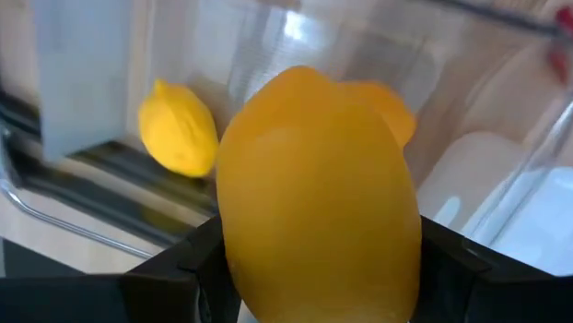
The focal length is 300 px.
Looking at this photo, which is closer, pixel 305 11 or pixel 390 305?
pixel 390 305

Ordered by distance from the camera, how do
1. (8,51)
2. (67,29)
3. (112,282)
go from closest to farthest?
(112,282), (67,29), (8,51)

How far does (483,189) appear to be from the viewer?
18.5 cm

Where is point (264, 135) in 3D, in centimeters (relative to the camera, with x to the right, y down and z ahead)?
(-0.5, -0.6, 6.9)

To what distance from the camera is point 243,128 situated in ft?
0.240

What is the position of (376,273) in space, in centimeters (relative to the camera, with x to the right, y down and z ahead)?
(2.1, 2.6, 6.8)

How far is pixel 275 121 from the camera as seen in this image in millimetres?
70

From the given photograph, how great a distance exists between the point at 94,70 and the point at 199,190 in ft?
0.369

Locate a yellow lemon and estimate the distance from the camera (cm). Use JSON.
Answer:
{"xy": [179, 140], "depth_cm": 19.8}

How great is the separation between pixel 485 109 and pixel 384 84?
6.8 cm

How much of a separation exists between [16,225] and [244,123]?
0.387m

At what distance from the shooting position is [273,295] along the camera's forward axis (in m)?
0.071

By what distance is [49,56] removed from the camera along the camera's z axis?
155 mm

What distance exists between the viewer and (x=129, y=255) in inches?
12.07

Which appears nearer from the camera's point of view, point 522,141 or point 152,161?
point 522,141

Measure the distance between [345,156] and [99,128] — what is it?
8.16 inches

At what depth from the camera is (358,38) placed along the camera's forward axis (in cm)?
19.4

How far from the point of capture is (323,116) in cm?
6.8
